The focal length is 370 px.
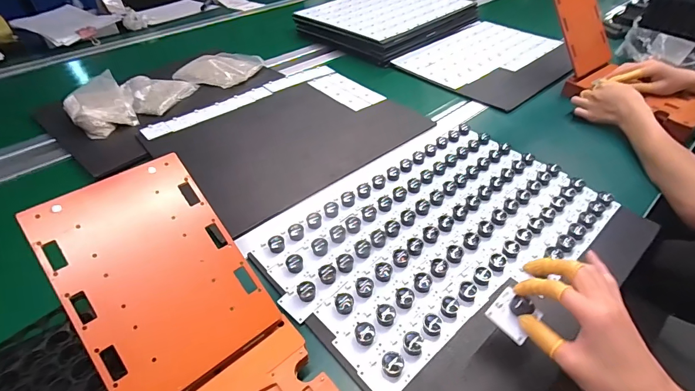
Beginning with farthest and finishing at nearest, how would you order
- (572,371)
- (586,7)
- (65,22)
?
(65,22)
(586,7)
(572,371)

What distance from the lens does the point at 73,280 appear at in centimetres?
35.5

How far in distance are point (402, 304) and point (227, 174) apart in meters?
0.357

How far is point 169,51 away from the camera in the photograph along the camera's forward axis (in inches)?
51.61

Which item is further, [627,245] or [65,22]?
[65,22]

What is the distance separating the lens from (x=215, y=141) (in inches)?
27.34

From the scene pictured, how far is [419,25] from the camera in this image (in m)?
1.047

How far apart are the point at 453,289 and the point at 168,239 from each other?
341 millimetres

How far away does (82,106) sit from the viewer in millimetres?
724

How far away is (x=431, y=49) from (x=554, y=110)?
0.398 metres

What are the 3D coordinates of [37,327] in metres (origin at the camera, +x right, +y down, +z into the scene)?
(-0.324, 0.138, 0.387)

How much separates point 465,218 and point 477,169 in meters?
0.115

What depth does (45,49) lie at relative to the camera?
1.086 metres

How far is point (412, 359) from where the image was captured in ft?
1.327

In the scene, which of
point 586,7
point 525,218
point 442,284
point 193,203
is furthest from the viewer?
point 586,7

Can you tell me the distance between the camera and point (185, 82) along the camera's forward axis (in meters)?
0.873

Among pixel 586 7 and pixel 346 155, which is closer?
pixel 346 155

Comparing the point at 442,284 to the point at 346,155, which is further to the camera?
the point at 346,155

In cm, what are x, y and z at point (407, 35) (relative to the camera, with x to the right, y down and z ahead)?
(16.6, -44.0, 102.1)

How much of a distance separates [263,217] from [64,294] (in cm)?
26.3

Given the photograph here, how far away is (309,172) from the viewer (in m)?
0.645

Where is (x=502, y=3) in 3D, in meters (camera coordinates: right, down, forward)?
(0.832, -1.027, 1.986)

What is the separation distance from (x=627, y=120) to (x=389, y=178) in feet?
1.539
